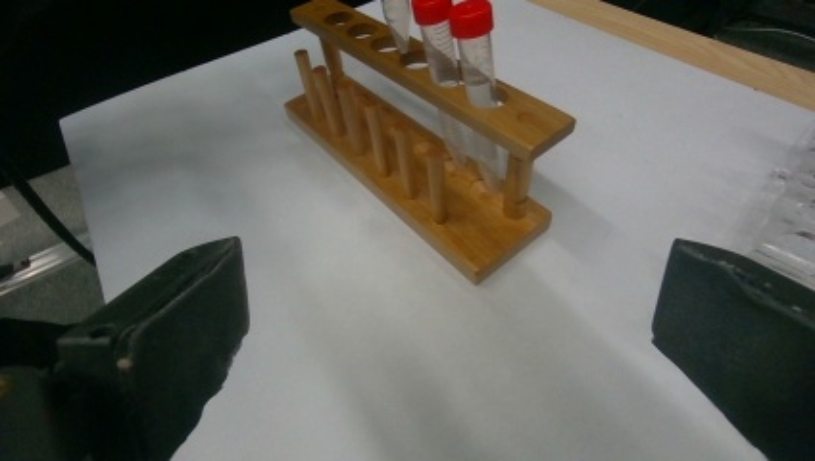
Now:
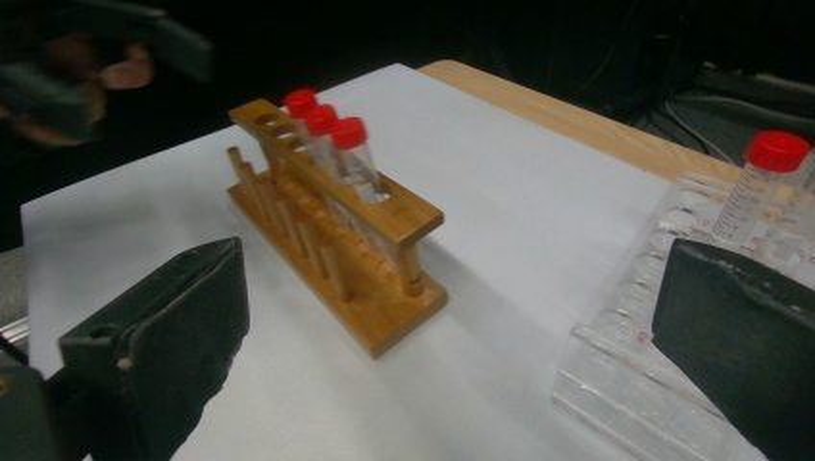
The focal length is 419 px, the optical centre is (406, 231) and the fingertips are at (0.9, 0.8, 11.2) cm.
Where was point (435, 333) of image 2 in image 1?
[538, 258]
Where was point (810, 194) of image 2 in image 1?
out of view
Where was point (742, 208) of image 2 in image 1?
out of view
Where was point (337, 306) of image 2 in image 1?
[430, 227]
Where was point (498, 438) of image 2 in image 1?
[625, 369]
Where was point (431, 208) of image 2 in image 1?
[561, 114]
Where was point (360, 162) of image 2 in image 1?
[477, 58]
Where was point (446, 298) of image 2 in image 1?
[549, 222]
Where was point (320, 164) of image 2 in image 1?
[417, 64]
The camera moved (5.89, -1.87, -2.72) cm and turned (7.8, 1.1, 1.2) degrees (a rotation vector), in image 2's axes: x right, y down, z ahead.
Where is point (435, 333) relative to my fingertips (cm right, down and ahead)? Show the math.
In image 1: (538, 258)
Lens distortion: small
Without the rotation = (538, 258) rotated by (-7.8, -1.1, -1.2) degrees = (533, 313)
Disparity in x = 533 − 435 = 98 px
Pixels from centre = 533 − 406 = 127 px
Depth = (focal length × move right − pixels from centre × move ahead) ÷ disparity = (419 × 5.89 − 127 × (-2.72)) ÷ 98 = (2467.91 − (-345.44)) ÷ 98 = 2813.35 ÷ 98 = 28.7 cm
Right of the camera = (x − centre x) × depth ÷ focal length = (435 − 406) × 28.7 ÷ 419 = 2.0 cm
Down from the camera = (y − centre y) × depth ÷ focal length = (333 − 231) × 28.7 ÷ 419 = 7.0 cm
From the fingertips = (right, down, depth) − fingertips = (2.0, 7.0, 28.7) − (0.9, 0.8, 11.2) = (1.1, 6.2, 17.5) cm
Would the fingertips close on that exact spot? no
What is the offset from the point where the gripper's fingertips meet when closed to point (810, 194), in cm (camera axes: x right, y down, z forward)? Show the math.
In image 1: out of view, so can't triangulate
Depth by eye ≈ 21.2 cm
Right of the camera ≈ 20.6 cm
Down from the camera ≈ -1.9 cm
From the fingertips = (right, down, depth) − fingertips = (20.6, -1.9, 21.2) − (0.9, 0.8, 11.2) = (19.7, -2.7, 10.0) cm
Would the fingertips close on that exact spot? no
